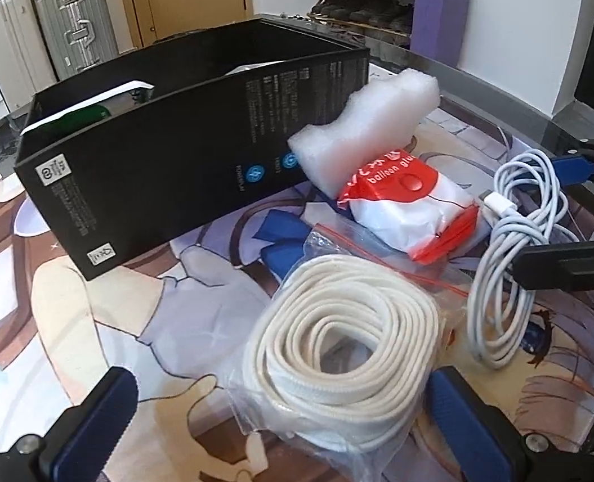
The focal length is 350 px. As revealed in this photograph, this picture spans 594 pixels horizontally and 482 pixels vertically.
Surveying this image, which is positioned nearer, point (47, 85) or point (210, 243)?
point (210, 243)

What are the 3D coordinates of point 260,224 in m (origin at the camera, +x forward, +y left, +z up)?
(0.176, 0.018, 0.008)

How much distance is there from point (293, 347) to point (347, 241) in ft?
0.238

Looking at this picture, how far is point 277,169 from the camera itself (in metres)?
0.181

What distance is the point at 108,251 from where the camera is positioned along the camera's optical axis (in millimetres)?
149

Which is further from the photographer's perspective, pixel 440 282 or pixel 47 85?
pixel 47 85

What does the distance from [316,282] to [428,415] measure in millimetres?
66

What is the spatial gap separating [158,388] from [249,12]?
2773 mm

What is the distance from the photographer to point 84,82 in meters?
0.180

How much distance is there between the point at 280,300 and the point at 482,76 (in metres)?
1.658

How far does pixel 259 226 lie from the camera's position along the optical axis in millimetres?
175

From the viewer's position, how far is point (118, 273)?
15.6cm

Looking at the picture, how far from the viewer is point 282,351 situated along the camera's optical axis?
0.344ft

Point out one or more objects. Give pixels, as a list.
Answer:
- bagged white rope coil [342,334]

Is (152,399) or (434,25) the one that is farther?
(434,25)

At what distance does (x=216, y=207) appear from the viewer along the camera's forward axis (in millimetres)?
174

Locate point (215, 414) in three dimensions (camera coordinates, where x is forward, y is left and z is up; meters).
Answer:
(0.111, 0.029, -0.062)

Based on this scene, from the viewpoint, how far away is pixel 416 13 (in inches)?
43.85
